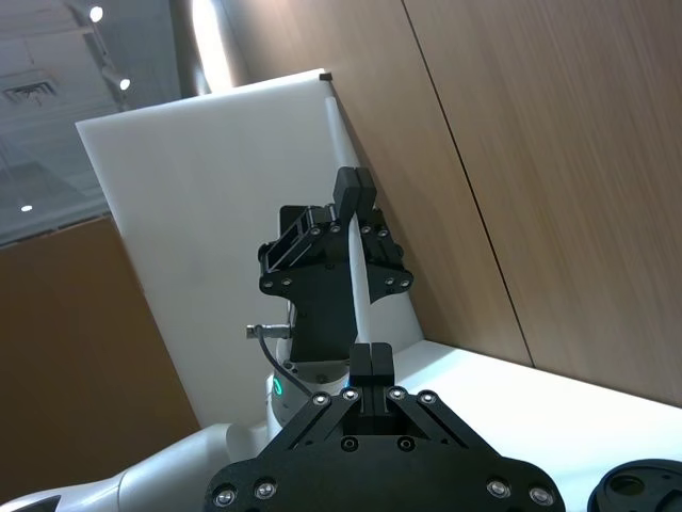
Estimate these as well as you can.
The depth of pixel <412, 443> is 0.117 m.
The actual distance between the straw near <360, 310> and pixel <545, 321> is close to 0.538 m.
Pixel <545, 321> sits 0.627 m from the camera.
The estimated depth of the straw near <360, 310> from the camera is 0.184 m.
